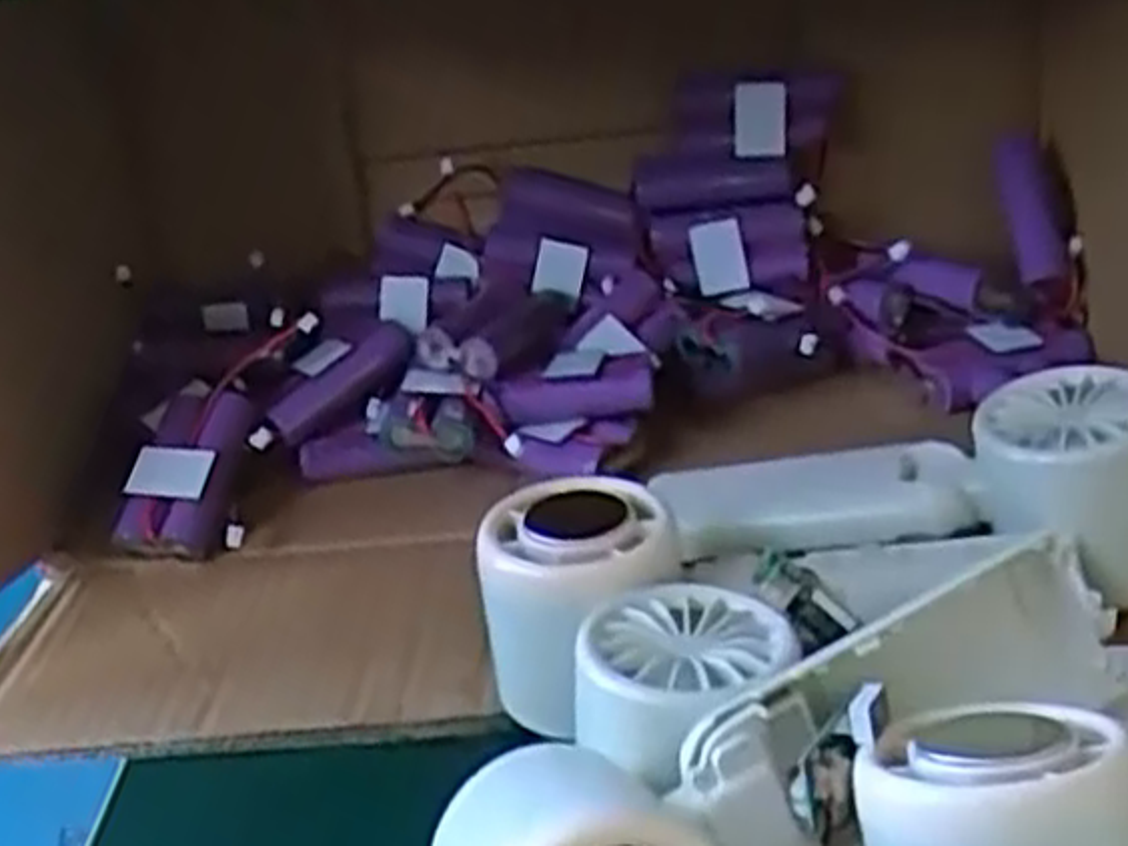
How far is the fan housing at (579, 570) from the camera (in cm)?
37.1
